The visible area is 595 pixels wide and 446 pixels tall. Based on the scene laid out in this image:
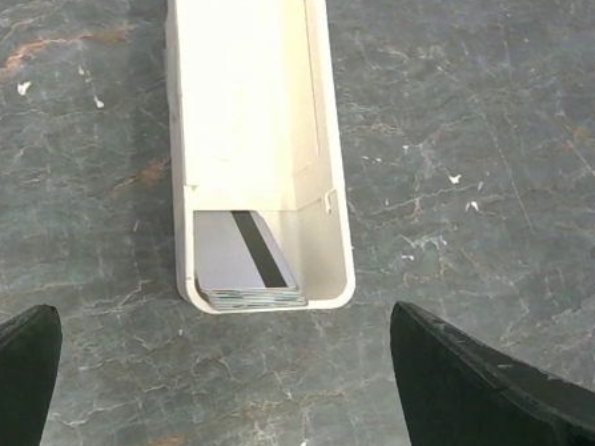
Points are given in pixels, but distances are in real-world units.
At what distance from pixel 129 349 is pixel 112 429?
47 millimetres

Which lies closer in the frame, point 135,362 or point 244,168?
point 135,362

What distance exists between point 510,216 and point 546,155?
0.068m

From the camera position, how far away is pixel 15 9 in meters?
0.359

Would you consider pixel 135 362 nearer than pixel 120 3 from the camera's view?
Yes

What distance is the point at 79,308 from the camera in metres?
0.333

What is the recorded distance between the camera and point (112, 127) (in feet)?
1.201

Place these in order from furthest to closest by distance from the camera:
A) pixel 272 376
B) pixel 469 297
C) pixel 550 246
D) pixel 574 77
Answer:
1. pixel 574 77
2. pixel 550 246
3. pixel 469 297
4. pixel 272 376

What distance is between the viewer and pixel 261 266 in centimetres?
32.9

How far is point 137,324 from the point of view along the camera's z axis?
0.344 meters

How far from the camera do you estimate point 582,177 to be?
504 mm

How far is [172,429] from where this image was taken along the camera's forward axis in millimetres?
337

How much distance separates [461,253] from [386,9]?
20.0 centimetres

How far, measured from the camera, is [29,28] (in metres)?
0.360

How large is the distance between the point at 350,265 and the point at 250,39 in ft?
0.606

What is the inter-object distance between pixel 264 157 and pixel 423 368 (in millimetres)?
286

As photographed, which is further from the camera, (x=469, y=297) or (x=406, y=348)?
(x=469, y=297)

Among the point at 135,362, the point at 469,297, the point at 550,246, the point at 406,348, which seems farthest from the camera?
the point at 550,246

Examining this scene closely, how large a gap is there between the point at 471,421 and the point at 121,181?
301mm

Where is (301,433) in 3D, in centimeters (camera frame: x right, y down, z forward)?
(0.2, 13.5, 36.6)

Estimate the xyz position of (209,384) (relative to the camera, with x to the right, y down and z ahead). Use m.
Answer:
(-0.055, 0.100, 0.352)

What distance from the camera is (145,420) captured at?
0.333m

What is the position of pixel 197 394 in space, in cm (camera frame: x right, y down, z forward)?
(-6.2, 10.6, 34.8)
